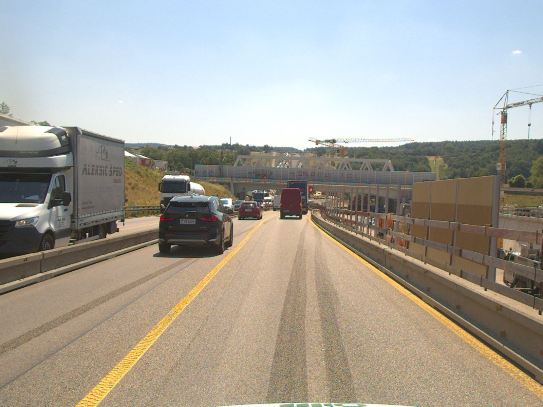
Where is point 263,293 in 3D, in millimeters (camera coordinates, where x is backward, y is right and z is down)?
(-9165, -135, 1436)

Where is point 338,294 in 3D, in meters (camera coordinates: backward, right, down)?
(-9.22, 1.14, 1.47)

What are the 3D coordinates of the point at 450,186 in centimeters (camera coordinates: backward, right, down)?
(-2907, 961, -88)

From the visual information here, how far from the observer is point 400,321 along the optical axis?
720 cm

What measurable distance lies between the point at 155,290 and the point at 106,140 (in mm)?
8658

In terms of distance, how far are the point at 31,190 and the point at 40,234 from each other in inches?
105

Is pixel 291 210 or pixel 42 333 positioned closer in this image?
pixel 42 333

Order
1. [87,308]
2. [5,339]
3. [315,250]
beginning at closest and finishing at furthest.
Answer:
1. [5,339]
2. [87,308]
3. [315,250]

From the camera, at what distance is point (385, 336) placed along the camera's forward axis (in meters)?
6.36

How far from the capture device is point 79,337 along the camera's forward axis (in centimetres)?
626

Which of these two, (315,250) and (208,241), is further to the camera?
(315,250)

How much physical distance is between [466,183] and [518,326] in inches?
879

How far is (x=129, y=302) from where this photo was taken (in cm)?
852

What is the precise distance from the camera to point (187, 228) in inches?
584

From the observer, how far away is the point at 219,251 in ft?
50.0

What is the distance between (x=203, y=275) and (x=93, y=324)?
4681 mm

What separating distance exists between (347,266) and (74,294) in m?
6.63

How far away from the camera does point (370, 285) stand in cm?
1037

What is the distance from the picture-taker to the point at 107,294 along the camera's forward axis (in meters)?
9.02

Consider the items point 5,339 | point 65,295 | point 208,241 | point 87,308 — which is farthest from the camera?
point 208,241

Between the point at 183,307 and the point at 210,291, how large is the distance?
1.38 meters

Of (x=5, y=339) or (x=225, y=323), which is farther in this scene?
(x=225, y=323)

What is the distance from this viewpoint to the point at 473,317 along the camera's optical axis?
22.2 ft
